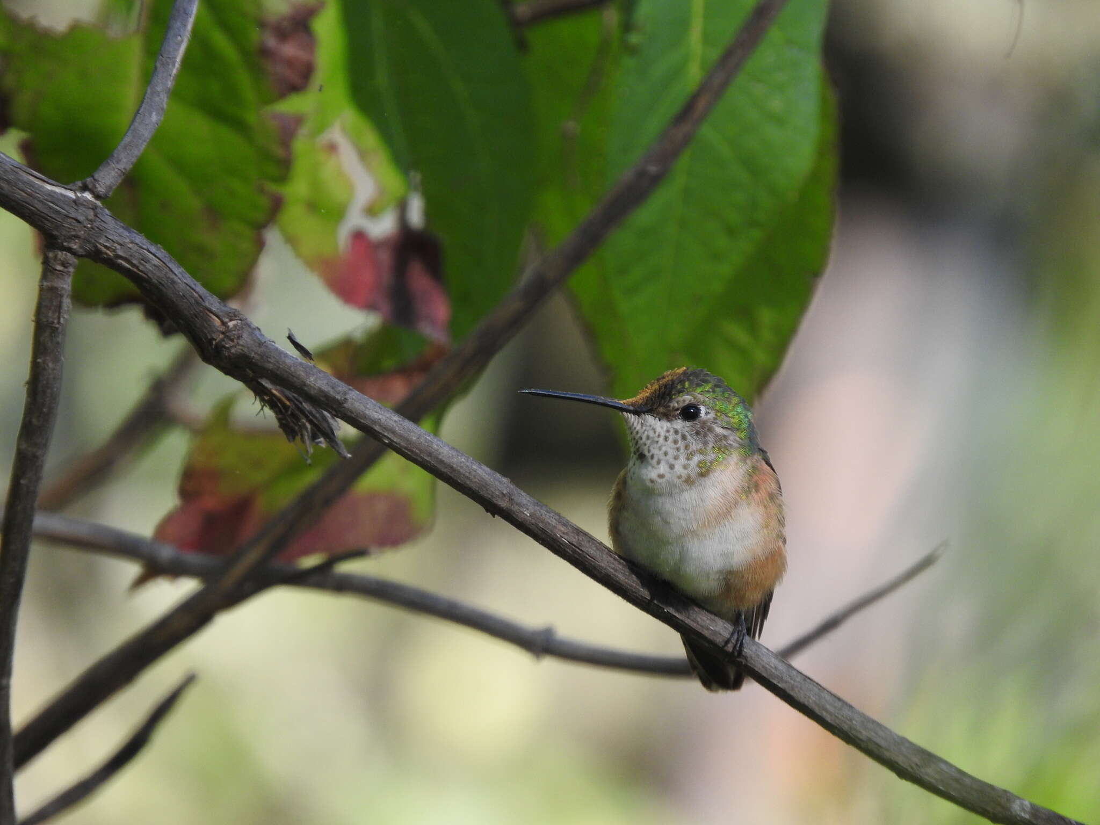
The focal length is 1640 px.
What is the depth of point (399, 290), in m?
0.274
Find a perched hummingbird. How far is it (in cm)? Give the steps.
Position in the image: (700, 504)
Edges: (662, 376), (744, 680)
Size in pixels = sqrt((744 - 662)**2 + (680 - 376)**2) = 315 px
Actual size ~ 6.3 cm
Depth = focal length * actual size / size in pixels = 1640 * 6.3 / 315 = 32.8 cm
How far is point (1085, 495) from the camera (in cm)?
35.6
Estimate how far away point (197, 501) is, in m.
0.285
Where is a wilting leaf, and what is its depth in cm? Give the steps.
Position in the image: (280, 471)
Edges: (161, 539), (440, 352)
Size in pixels = sqrt((440 - 161)**2 + (539 - 352)**2) = 336 px
Actual size ~ 5.9 cm
Depth = focal length * actual size / size in pixels = 1640 * 5.9 / 336 = 28.8 cm
